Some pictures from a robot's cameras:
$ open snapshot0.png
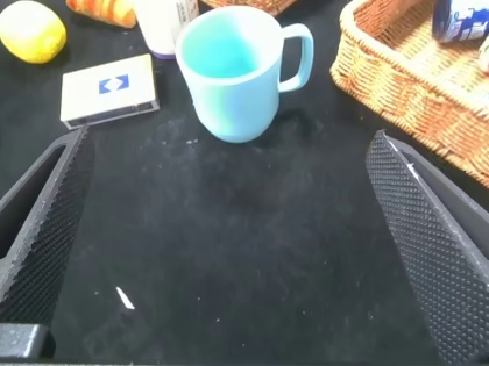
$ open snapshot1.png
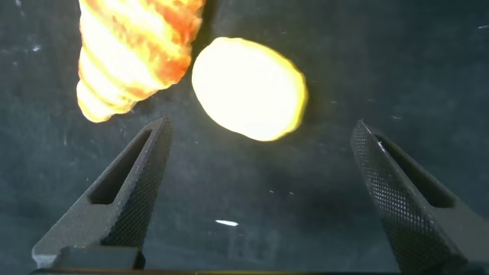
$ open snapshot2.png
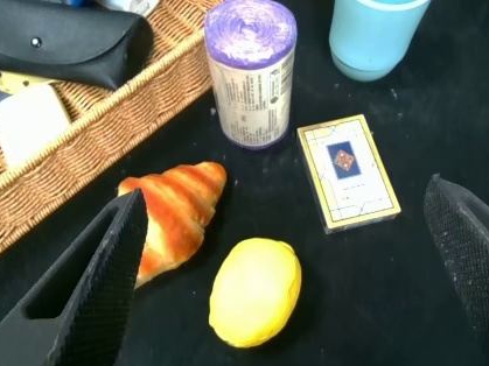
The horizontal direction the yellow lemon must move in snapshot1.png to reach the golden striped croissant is left.
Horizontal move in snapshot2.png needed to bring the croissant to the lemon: right.
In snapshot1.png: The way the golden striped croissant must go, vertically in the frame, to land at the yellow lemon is down.
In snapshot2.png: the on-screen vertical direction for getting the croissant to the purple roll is up
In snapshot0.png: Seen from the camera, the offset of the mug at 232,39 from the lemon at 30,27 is 21.0 centimetres right, 4.3 centimetres down and 8.9 centimetres back.
